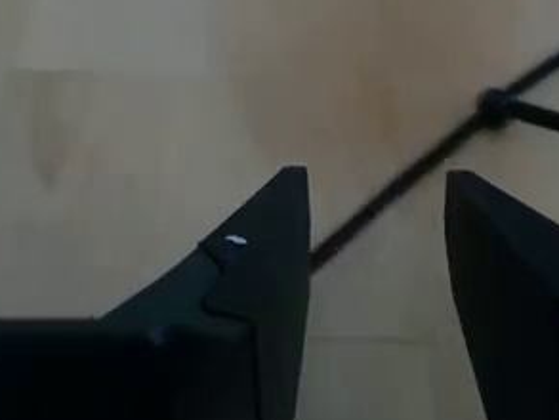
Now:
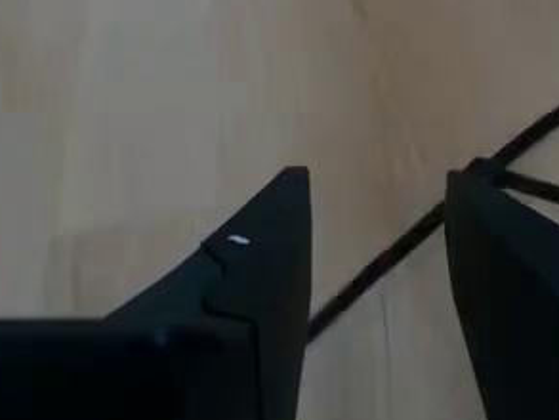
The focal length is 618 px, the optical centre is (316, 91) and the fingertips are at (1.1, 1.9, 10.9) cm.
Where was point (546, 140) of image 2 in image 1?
[552, 77]
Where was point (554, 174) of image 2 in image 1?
out of view
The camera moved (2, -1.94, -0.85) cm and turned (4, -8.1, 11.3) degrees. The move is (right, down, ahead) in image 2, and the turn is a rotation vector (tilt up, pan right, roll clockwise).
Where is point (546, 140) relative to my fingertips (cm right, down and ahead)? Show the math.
Same point in image 1: (552, 77)
Lens distortion: small
With the camera's turn undone = (552, 77) rotated by (-4, 8.1, -11.3) degrees = (654, 62)
Disparity in x = 654 - 546 = 108 px
Pixels from centre = 654 - 316 = 338 px
Depth = (focal length * move right - pixels from centre * move ahead) / disparity = (618 * 2 - 338 * (-0.85)) / 108 = (1236 - (-287.3)) / 108 = 1523.3 / 108 = 14.1 cm
Right of the camera = (x - centre x) * depth / focal length = (546 - 316) * 14.1 / 618 = 5.2 cm
Down from the camera = (y - centre y) * depth / focal length = (140 - 91) * 14.1 / 618 = 1.1 cm
Offset = (right, down, depth) - fingertips = (5.2, 1.1, 14.1) - (1.1, 1.9, 10.9) = (4.1, -0.8, 3.2) cm
Would the fingertips close on that exact spot? no
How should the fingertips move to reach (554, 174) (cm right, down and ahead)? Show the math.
Same point in image 1: out of view, so can't triangulate
Depth: about 14.4 cm
Right of the camera = (x - centre x) * depth / focal length = (554 - 316) * 14.4 / 618 = 5.5 cm
Down from the camera = (y - centre y) * depth / focal length = (174 - 91) * 14.4 / 618 = 1.9 cm
Offset = (right, down, depth) - fingertips = (5.5, 1.9, 14.4) - (1.1, 1.9, 10.9) = (4.4, 0.0, 3.5) cm
Would the fingertips close on that exact spot? no
